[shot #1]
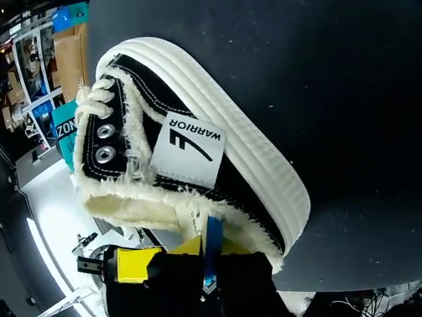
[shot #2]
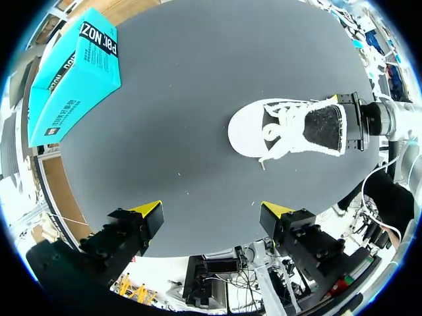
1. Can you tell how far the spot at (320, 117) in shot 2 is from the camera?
140 millimetres
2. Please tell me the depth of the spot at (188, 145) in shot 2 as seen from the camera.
252 millimetres
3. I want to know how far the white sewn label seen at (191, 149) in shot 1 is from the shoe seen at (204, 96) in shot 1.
38 millimetres
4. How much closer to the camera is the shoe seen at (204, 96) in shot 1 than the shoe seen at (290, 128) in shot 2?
59 millimetres
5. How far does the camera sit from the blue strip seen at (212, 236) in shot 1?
92 millimetres
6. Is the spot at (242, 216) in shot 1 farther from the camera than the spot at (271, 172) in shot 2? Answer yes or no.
no
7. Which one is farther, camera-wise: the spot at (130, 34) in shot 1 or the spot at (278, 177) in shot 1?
the spot at (130, 34) in shot 1
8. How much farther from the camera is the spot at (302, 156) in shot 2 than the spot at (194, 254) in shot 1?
170 millimetres
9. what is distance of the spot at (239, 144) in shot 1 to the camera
102 millimetres
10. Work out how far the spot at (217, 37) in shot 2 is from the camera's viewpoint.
214 millimetres
